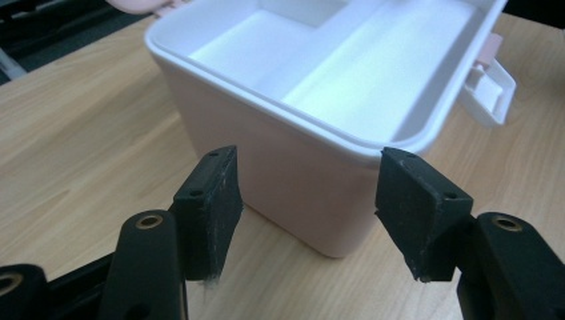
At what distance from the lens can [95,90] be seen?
0.327 m

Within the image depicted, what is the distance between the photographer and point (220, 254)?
0.081 metres

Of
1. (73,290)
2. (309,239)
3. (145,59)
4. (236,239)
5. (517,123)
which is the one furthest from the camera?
(145,59)

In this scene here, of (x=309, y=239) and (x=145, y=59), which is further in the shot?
(x=145, y=59)

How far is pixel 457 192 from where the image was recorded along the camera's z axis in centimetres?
7.2

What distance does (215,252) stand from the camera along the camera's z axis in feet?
0.254

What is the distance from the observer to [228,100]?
13.9 cm

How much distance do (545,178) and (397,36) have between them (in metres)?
0.193

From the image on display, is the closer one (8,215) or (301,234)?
(301,234)

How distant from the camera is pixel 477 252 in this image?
0.215 feet

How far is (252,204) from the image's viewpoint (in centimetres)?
22.3

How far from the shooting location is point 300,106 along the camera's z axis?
0.522ft

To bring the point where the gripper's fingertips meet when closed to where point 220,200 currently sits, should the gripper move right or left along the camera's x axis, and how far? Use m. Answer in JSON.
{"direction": "left", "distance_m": 0.027}

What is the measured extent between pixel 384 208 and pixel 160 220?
6.8 cm

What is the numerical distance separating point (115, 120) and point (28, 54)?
1576 millimetres

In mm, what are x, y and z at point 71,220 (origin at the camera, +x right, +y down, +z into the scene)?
(-171, 49, 232)

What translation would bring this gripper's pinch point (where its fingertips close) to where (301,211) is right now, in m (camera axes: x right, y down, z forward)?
(0.002, 0.024, 0.066)

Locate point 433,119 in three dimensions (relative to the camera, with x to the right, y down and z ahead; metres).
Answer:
(0.062, -0.017, 0.117)

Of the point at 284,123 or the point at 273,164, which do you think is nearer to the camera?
the point at 284,123

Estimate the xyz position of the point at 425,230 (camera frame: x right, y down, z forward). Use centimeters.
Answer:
(3.7, 1.8, 7.6)

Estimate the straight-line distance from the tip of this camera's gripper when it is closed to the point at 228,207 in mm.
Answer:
37

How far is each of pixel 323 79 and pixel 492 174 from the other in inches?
7.69

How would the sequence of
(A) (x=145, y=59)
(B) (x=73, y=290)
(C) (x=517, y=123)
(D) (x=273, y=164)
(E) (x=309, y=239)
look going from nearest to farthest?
(B) (x=73, y=290) → (D) (x=273, y=164) → (E) (x=309, y=239) → (C) (x=517, y=123) → (A) (x=145, y=59)

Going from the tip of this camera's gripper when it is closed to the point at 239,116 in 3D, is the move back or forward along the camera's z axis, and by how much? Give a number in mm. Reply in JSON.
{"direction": "forward", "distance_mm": 32}

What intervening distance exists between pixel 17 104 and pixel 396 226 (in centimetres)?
40.1

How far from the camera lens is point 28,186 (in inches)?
9.89

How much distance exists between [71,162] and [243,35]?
0.662 feet
